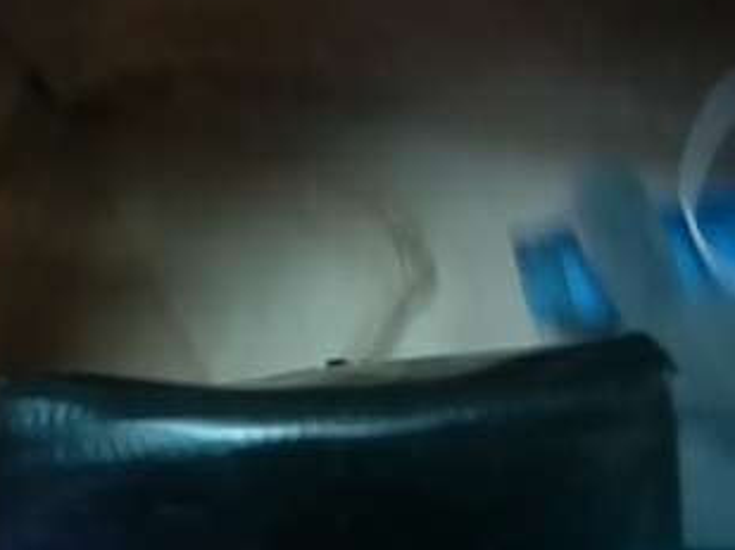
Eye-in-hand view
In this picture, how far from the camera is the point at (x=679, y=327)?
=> Roughly 0.142 metres.
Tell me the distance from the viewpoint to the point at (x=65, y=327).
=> Roughly 0.173 metres.
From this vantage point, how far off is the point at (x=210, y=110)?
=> Roughly 0.181 metres.
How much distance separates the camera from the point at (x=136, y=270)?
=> Roughly 0.176 metres.
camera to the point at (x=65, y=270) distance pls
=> Roughly 0.176 metres.
